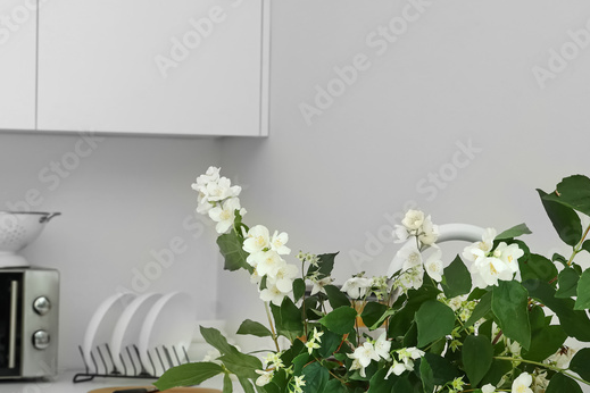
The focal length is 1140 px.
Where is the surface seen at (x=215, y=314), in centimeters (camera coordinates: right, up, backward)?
(-20, -30, -292)

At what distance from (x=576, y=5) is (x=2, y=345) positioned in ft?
4.76

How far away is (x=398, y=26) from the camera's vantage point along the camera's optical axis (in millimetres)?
2093

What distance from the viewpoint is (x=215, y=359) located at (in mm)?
1295

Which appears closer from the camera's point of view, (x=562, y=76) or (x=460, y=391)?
(x=460, y=391)

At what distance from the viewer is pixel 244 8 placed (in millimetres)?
2617

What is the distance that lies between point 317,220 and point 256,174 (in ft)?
1.18

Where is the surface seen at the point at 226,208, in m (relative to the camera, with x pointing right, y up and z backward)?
(-0.07, -0.01, -1.17)

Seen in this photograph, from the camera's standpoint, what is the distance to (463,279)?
1.12m

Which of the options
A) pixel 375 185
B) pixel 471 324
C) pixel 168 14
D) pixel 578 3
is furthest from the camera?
pixel 168 14

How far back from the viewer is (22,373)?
2.47 metres

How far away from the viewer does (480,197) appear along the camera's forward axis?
185 centimetres

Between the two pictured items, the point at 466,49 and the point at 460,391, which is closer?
the point at 460,391

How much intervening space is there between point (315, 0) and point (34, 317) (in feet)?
3.00

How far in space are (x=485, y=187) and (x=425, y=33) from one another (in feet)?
1.09

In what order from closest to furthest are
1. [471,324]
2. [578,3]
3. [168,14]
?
[471,324] → [578,3] → [168,14]

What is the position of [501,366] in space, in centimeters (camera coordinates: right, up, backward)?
(22, -18, -119)

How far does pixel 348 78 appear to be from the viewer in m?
2.27

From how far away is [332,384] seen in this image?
3.77 ft

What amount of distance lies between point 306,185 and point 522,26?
77 centimetres

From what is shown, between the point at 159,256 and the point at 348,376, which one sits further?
the point at 159,256

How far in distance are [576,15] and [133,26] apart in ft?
3.78

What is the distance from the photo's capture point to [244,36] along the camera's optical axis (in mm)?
2612
